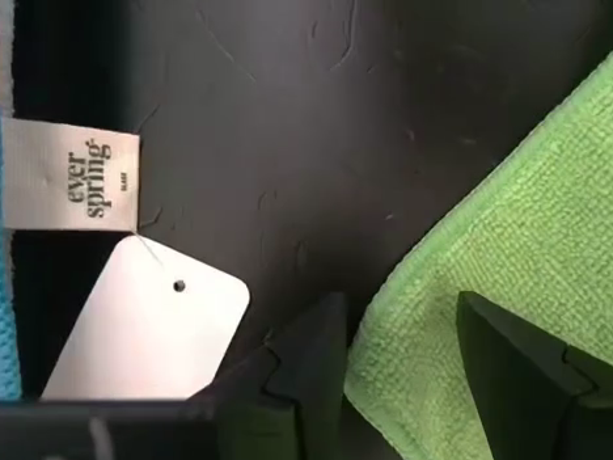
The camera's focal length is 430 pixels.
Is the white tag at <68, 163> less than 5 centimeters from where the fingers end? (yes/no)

No

